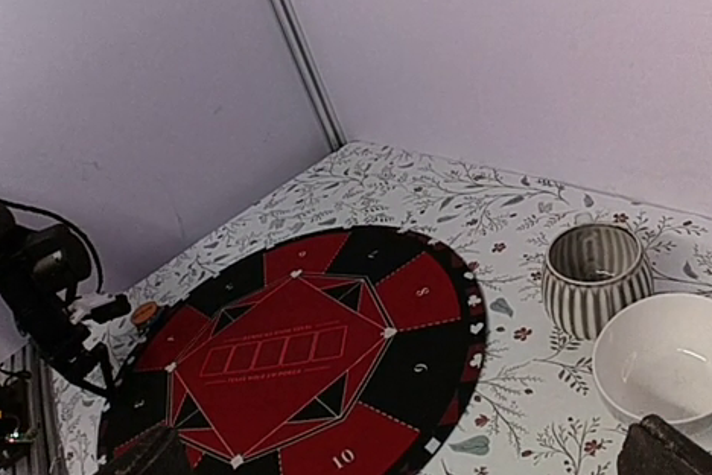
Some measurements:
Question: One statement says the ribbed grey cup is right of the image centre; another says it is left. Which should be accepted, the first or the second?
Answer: the first

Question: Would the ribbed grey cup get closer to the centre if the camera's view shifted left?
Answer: no

